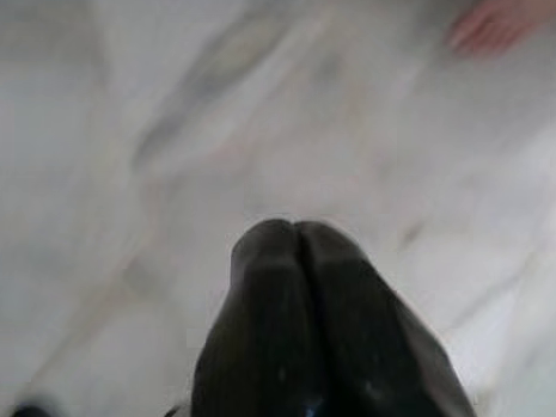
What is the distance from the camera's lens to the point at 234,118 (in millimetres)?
655

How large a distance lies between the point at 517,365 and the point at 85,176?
612 mm

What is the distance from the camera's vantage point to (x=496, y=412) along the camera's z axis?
0.60 m

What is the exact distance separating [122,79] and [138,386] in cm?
42.5

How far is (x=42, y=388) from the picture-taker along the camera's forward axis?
61.2 centimetres

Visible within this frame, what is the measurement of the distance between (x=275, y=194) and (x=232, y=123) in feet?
0.37

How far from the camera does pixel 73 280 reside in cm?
62.8

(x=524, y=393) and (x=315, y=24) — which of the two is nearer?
(x=524, y=393)

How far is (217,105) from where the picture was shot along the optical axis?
659 mm

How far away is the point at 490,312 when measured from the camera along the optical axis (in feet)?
2.04

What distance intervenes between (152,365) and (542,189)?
0.55m

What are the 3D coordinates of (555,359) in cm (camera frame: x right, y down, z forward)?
(34.4, 18.8, 61.6)

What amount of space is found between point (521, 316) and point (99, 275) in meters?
0.55

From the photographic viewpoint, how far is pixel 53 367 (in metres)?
0.61

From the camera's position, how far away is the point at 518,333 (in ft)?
2.03

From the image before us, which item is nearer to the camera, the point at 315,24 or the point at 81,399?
the point at 81,399

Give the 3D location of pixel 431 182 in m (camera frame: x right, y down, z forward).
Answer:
(0.198, -0.033, 0.645)

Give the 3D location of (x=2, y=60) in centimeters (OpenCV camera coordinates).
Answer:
(-44.0, -23.8, 75.2)

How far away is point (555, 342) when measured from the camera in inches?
24.38
